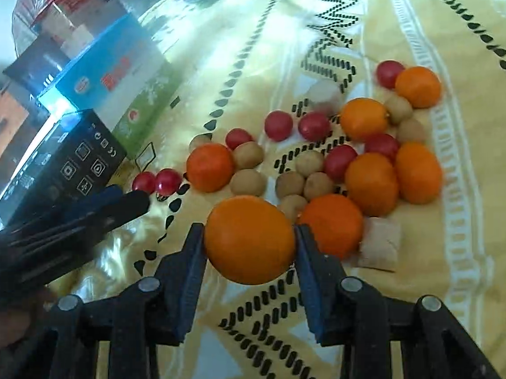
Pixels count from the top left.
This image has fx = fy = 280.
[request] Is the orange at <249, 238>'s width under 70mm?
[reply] Yes.
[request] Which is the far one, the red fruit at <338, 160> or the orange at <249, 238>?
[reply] The red fruit.
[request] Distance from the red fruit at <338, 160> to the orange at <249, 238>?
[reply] Roughly 114mm.
